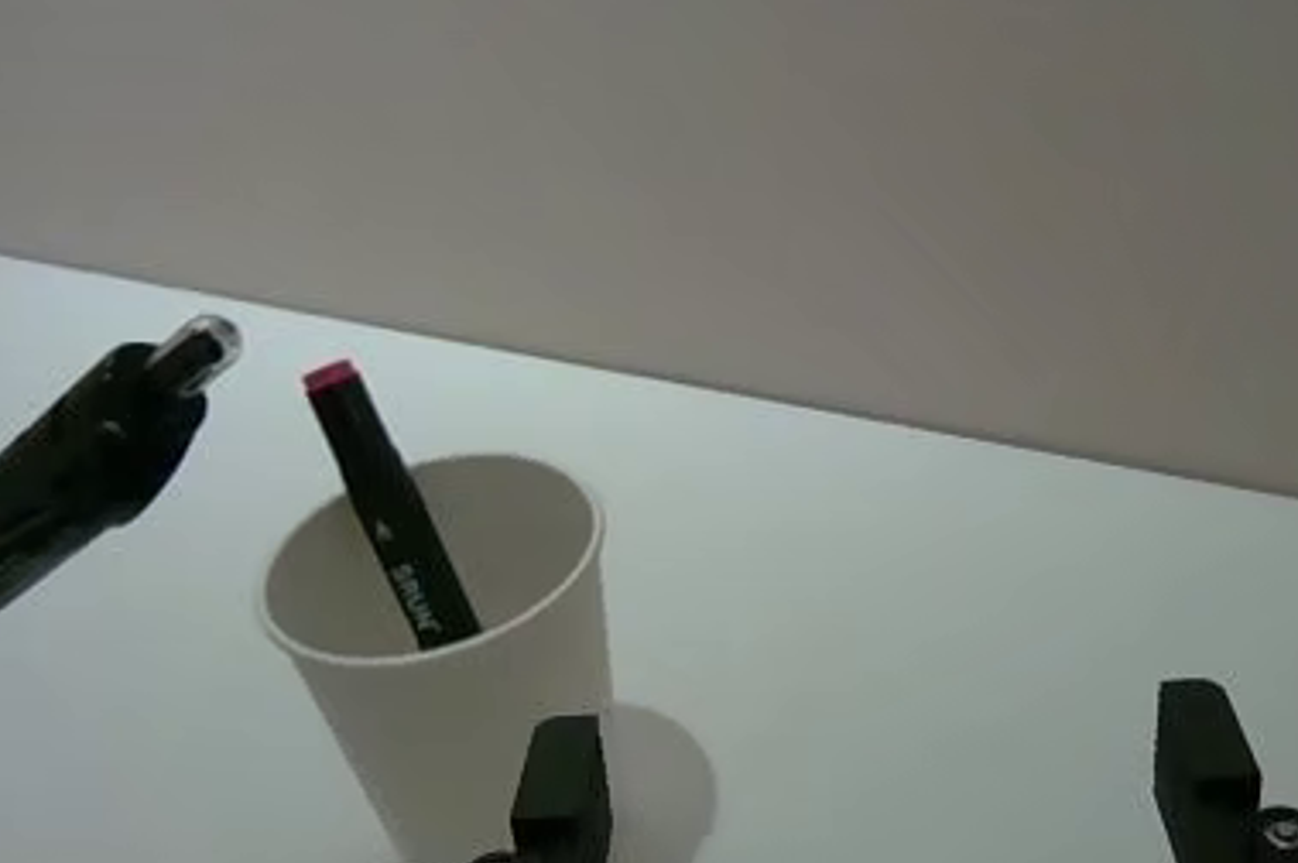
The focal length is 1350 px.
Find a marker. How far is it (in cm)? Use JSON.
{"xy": [381, 488], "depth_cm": 36.8}
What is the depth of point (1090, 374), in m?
0.532
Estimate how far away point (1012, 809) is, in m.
0.410
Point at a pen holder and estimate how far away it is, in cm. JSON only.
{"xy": [433, 727], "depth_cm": 32.6}
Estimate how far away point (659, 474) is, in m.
0.572
